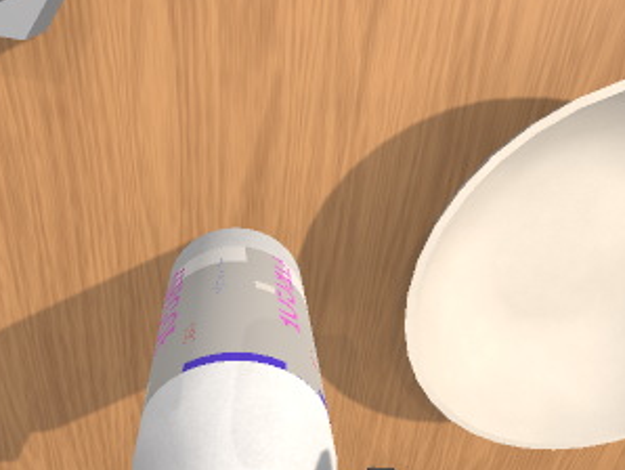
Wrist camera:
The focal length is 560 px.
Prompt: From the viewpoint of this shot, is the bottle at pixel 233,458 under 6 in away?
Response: yes

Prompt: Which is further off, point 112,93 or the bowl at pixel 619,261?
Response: the bowl at pixel 619,261

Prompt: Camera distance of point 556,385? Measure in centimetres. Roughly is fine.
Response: 23 cm

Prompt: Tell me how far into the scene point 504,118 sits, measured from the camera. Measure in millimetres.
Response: 199 mm

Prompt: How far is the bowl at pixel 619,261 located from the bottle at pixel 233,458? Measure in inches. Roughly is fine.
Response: 7 in

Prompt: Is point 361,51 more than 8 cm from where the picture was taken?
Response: yes

